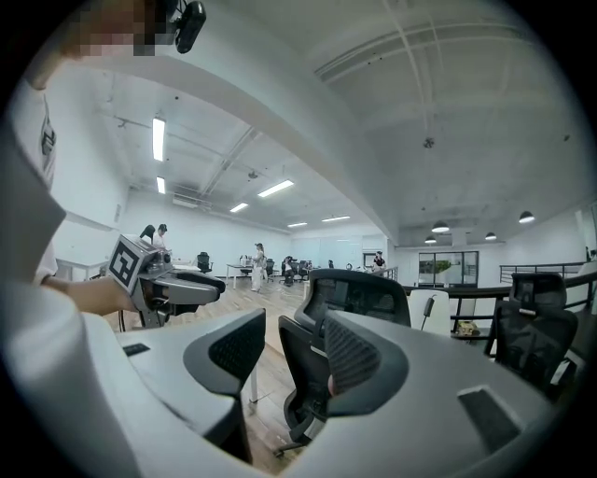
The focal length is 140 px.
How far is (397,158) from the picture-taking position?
8.309ft

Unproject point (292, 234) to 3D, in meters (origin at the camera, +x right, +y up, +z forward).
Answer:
(-0.286, 0.169, 6.818)

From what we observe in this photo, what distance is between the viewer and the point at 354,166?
184.6 cm

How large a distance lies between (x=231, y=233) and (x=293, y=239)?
9.415 ft

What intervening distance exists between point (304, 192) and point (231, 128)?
3.166 m

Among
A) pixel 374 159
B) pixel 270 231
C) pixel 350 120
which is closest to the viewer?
pixel 350 120

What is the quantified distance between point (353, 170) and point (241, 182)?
3689 mm

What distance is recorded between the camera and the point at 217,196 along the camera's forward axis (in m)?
5.235

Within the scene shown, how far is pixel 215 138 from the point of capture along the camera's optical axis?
7.320ft

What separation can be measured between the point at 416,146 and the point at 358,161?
1.561 meters

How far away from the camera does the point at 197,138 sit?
214.6cm

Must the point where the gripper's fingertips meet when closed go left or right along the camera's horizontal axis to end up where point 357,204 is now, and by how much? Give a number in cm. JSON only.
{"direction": "right", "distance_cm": 103.3}

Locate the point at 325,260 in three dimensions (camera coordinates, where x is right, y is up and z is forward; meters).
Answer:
(1.122, -0.912, 5.789)

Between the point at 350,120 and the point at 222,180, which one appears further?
the point at 222,180

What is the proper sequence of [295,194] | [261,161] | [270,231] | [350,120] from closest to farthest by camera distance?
[350,120], [261,161], [295,194], [270,231]

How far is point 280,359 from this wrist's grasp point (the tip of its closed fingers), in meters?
1.993

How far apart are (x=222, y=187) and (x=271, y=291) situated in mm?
4012

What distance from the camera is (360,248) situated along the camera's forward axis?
538.0cm

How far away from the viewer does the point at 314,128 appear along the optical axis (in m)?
1.139

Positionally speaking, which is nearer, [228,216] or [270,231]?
[228,216]

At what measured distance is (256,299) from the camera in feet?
11.620

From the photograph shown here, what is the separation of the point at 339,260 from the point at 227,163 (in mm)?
5114

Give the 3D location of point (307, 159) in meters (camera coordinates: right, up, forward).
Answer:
(0.089, 0.781, 1.280)

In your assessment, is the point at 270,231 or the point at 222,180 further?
the point at 270,231

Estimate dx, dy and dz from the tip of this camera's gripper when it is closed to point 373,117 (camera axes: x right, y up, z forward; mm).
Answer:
(1250, 2054, 1624)

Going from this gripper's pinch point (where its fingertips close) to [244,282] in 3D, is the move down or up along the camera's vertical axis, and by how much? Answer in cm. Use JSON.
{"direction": "down", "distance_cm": 174.9}

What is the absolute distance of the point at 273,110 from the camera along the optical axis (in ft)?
2.539
